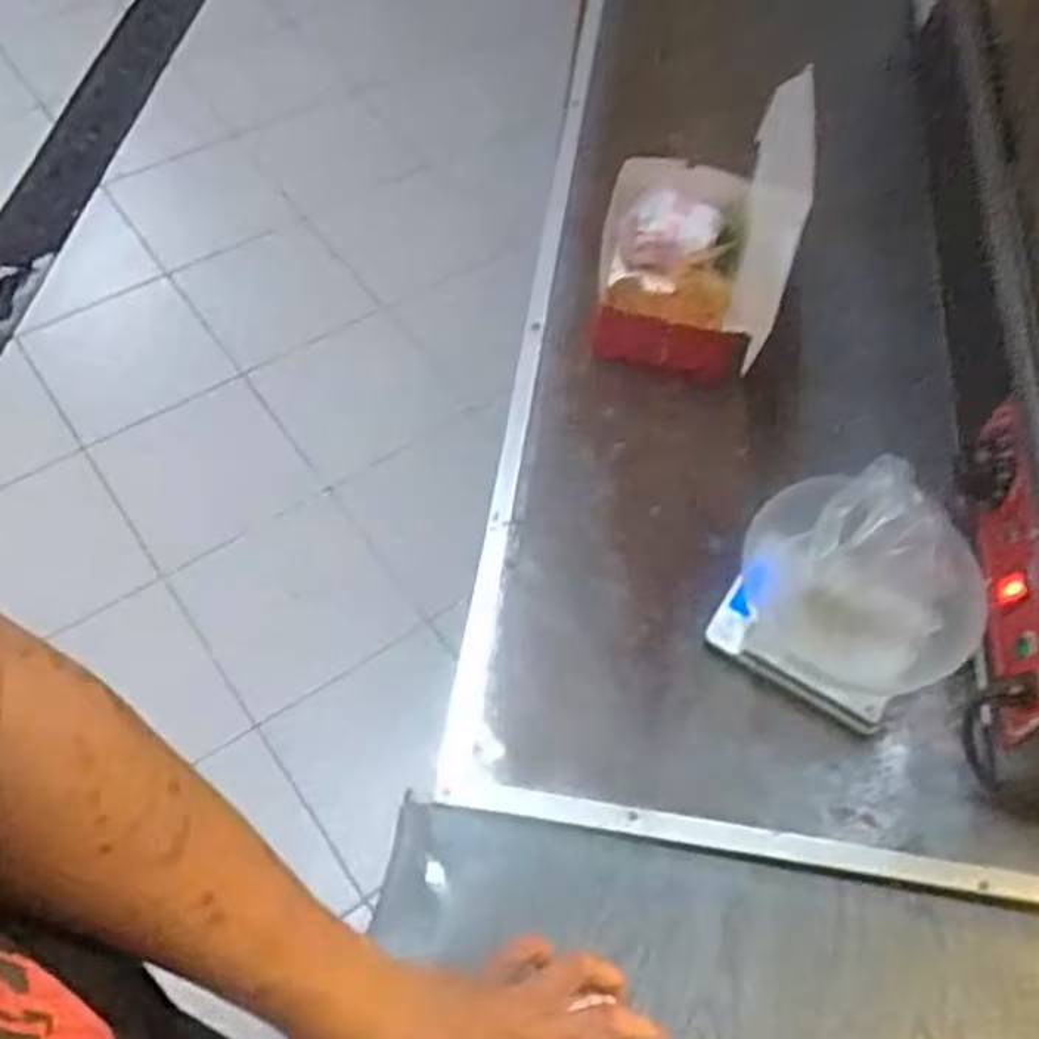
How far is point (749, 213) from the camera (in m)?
0.719
